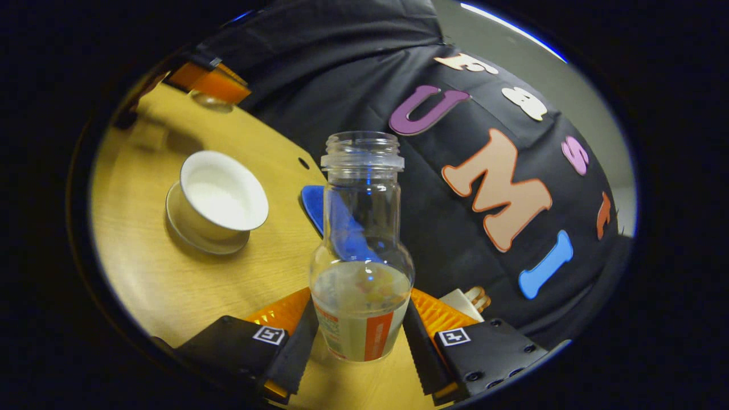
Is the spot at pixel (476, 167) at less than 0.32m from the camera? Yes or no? no
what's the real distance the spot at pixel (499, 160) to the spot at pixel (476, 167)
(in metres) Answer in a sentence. Between the spot at pixel (499, 160) and the spot at pixel (476, 167), the distance is 0.101m.
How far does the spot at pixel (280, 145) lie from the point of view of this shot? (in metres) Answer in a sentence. The spot at pixel (280, 145) sits 0.553m from the camera.
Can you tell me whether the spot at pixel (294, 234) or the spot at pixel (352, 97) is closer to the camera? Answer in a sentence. Between the spot at pixel (294, 234) and the spot at pixel (352, 97), the one closer to the camera is the spot at pixel (294, 234).
